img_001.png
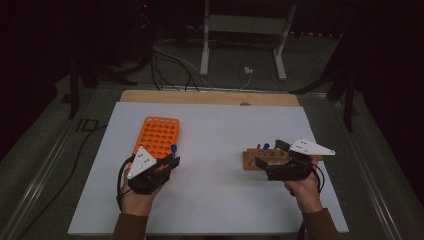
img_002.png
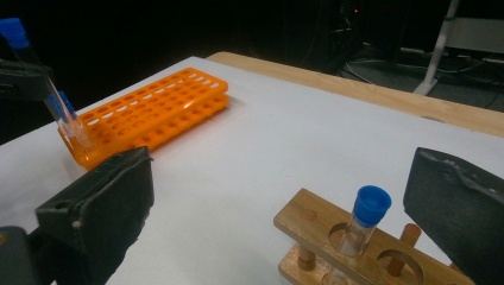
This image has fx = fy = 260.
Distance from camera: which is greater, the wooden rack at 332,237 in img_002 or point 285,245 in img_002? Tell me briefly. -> It would be point 285,245 in img_002.
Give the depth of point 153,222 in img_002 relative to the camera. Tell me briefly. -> Close to 28.8 centimeters.
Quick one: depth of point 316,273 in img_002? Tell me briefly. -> I'd estimate 20.9 centimeters.
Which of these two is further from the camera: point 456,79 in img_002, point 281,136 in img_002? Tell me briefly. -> My answer is point 456,79 in img_002.
